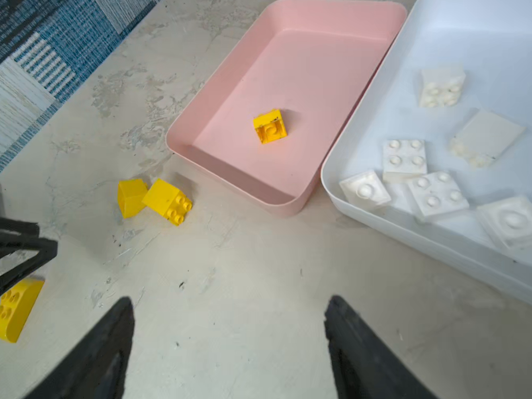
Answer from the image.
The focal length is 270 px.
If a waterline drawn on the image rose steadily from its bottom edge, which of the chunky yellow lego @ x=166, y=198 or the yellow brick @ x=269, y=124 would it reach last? the yellow brick
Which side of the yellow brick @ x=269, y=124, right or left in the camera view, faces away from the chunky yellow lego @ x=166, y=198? right
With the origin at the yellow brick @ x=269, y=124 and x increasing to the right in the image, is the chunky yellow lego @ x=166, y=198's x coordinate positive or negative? negative
